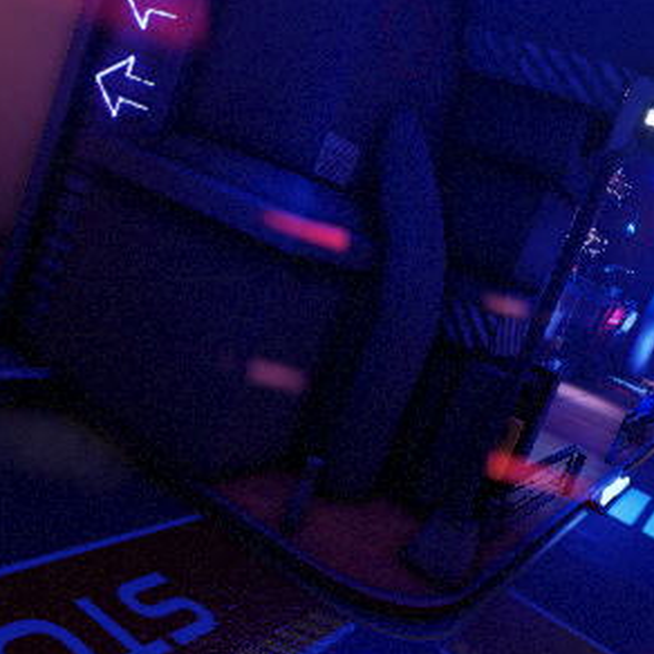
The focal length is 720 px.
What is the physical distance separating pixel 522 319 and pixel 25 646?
932 centimetres

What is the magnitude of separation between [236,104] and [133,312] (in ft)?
11.3

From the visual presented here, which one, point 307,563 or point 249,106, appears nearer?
point 307,563

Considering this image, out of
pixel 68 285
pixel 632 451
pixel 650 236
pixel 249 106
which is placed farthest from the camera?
pixel 650 236

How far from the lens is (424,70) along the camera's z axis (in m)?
11.4

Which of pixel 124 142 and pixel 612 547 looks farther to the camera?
pixel 612 547

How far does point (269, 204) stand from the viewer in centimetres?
965

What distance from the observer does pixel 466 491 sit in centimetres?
990

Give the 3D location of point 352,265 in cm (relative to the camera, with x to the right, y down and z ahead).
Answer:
(43, -90, 1061)

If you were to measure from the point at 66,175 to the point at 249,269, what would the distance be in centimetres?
452

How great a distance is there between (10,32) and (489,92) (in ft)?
29.6

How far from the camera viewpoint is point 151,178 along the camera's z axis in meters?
10.6

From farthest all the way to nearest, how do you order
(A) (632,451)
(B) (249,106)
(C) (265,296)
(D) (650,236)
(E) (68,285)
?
1. (D) (650,236)
2. (A) (632,451)
3. (E) (68,285)
4. (B) (249,106)
5. (C) (265,296)

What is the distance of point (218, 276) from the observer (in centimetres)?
1027

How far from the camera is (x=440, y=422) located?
11.8 metres

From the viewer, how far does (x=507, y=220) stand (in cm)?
1226

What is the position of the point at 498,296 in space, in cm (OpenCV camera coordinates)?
(298, -52, 1204)

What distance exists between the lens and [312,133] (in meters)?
10.1

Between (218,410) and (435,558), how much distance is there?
3648 mm

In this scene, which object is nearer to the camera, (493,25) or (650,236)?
(493,25)

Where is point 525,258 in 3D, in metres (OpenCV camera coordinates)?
(3.55, -1.21, 12.37)

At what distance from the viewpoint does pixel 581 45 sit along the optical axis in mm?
10541

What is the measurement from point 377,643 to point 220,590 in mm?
1909
